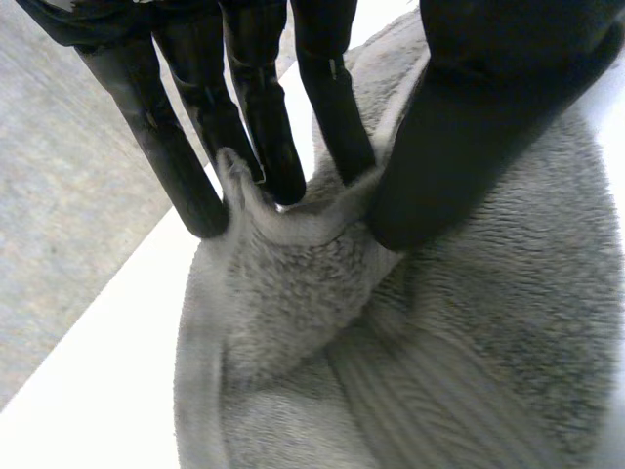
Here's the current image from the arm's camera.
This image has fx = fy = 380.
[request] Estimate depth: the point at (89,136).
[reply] about 25.3 inches
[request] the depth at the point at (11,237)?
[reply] about 23.1 inches
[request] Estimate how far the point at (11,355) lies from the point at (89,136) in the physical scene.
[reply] about 14.5 inches
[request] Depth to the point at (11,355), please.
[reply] about 23.3 inches
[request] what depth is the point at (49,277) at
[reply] about 24.2 inches
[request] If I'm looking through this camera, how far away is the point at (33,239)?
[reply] about 23.7 inches
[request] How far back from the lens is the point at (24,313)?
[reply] about 23.6 inches
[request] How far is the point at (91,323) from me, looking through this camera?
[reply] about 23.0 inches
